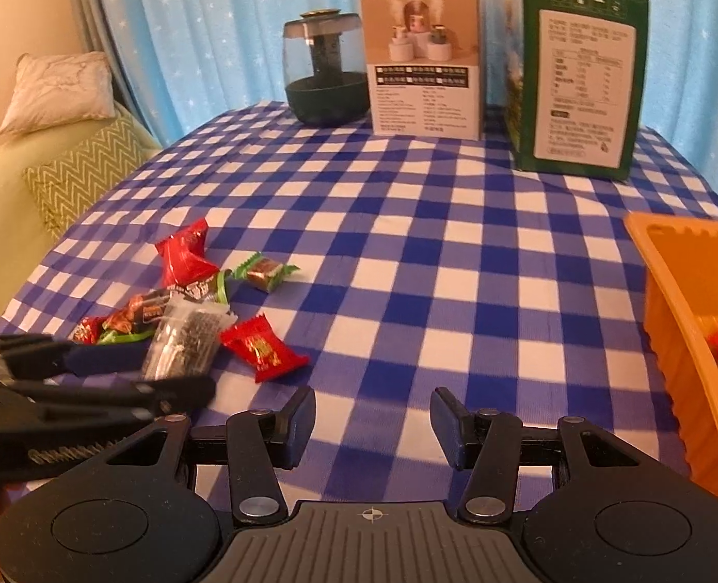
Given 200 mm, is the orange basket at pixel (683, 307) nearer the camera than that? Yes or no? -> Yes
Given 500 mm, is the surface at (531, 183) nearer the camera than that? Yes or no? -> Yes
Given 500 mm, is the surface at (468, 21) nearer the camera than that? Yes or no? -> Yes
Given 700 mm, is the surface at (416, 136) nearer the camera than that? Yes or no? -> Yes
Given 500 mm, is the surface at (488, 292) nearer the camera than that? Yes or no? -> Yes
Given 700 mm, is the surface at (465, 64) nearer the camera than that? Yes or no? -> Yes
